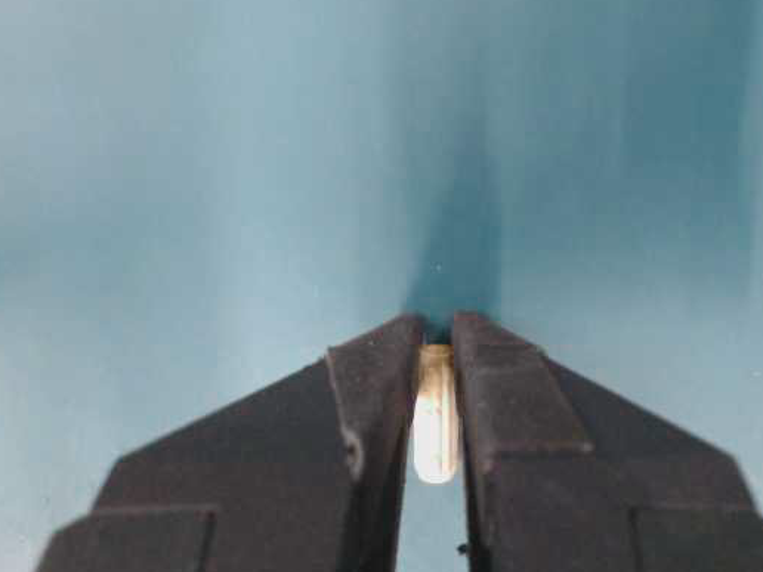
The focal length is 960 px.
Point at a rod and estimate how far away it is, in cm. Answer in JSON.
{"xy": [435, 421], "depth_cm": 16.5}
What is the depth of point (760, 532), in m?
0.079
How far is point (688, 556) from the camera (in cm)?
7.8
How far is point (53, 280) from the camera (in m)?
0.175
